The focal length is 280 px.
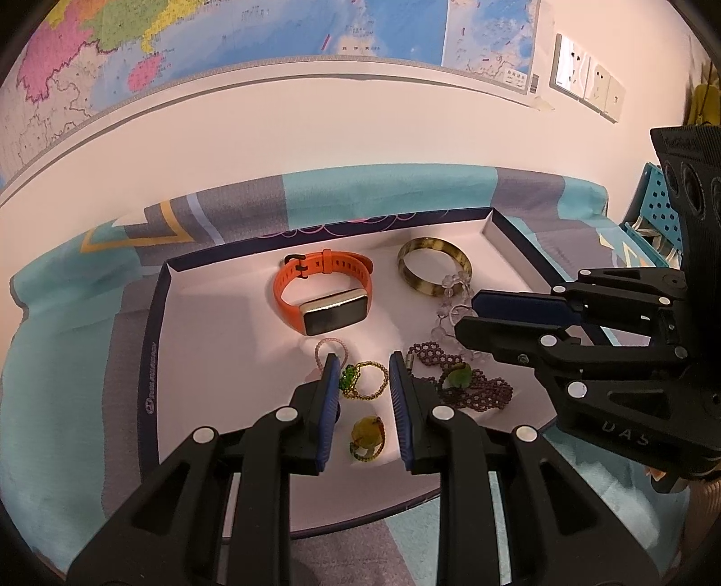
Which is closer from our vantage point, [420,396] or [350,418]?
[420,396]

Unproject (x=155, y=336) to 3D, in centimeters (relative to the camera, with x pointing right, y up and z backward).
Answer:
(-13.1, -2.9, -13.7)

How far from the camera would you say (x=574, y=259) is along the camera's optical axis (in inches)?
9.98

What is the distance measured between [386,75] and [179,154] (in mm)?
205

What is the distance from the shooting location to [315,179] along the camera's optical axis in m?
0.243

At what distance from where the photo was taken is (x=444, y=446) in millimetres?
67

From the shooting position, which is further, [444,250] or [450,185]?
[450,185]

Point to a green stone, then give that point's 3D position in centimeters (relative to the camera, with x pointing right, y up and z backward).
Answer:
[363,380], at (0.1, -5.2, -15.5)

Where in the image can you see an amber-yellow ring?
[367, 435]

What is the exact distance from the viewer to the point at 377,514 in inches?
3.35

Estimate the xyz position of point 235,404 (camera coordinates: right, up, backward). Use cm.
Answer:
(-7.2, -6.4, -13.7)

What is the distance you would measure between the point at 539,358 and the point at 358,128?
243 mm

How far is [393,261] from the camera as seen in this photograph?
222 mm

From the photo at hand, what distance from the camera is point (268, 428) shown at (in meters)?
0.071

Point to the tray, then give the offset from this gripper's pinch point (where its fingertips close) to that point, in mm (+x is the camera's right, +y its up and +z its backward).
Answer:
(150, 356), offset (-125, -4, 5)

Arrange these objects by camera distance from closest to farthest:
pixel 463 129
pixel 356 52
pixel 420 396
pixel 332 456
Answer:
pixel 420 396, pixel 332 456, pixel 356 52, pixel 463 129

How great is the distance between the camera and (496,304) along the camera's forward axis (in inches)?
5.30

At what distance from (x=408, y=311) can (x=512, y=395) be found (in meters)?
0.091

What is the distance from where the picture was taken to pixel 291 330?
17.3 centimetres

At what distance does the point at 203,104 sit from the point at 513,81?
0.334 metres
